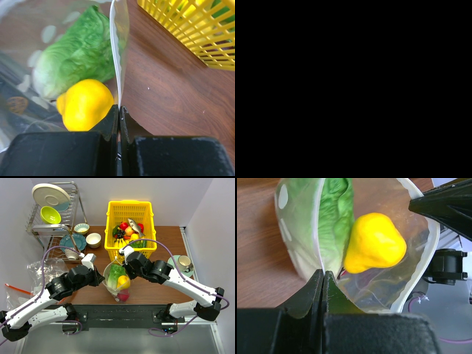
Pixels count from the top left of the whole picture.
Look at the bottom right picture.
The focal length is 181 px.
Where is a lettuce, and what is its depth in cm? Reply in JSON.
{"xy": [340, 201], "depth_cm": 20.7}
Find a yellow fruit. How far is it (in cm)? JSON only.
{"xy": [375, 243], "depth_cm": 21.0}
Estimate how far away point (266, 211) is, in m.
0.355
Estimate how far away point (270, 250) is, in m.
0.354
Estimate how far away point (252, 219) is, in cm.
34.2
